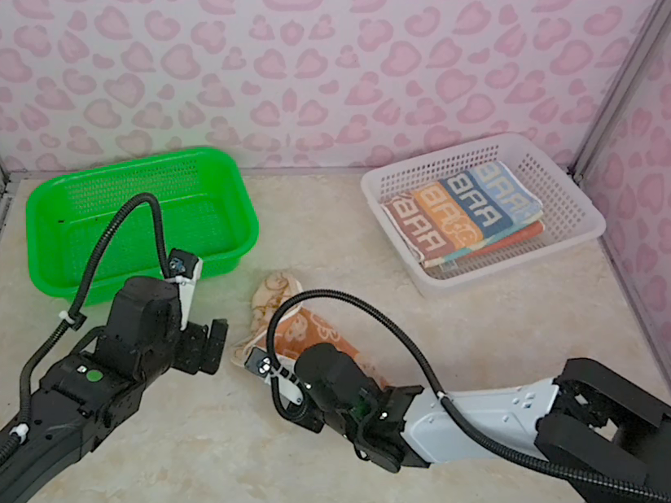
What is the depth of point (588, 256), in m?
1.10
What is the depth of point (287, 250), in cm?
110.8
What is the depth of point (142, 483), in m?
0.85
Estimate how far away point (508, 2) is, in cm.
99.5
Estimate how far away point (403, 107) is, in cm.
115.4
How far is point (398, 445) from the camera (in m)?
0.65
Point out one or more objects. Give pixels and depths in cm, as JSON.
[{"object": "orange blue lettered towel", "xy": [485, 207], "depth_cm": 109.5}, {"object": "red brown bear towel", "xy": [533, 229], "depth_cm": 109.1}, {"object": "white plastic basket", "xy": [495, 204], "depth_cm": 110.1}]
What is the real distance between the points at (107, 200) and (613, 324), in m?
0.91
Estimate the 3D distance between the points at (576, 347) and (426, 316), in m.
0.24
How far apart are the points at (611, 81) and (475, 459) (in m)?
0.84
